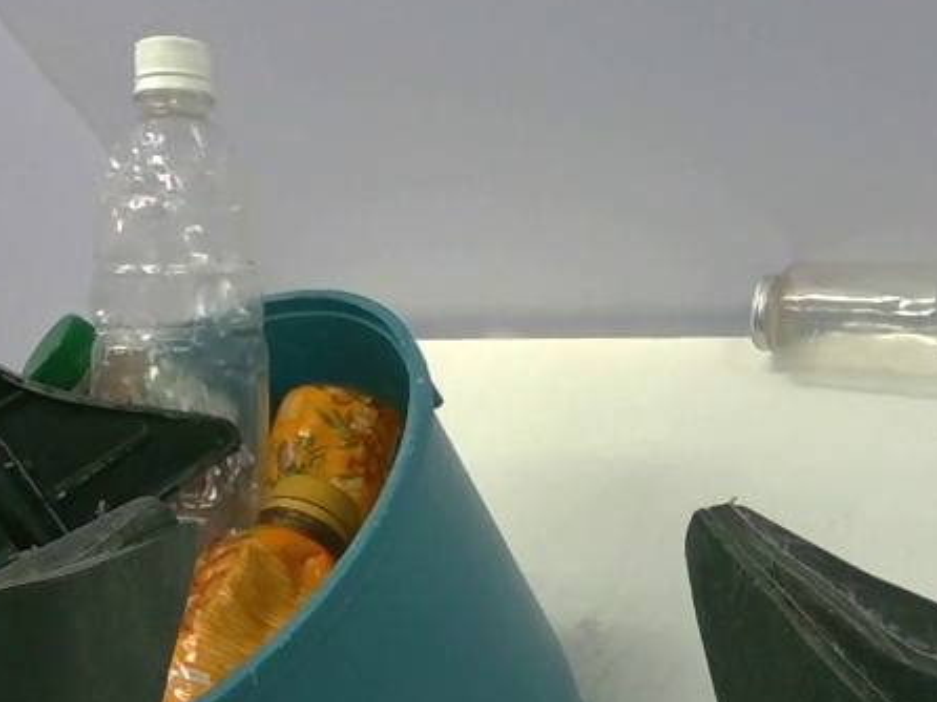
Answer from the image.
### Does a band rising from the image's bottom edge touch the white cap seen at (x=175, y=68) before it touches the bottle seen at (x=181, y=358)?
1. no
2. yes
1

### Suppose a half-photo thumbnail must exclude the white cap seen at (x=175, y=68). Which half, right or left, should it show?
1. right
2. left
1

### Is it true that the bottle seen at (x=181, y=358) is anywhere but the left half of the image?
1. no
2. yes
1

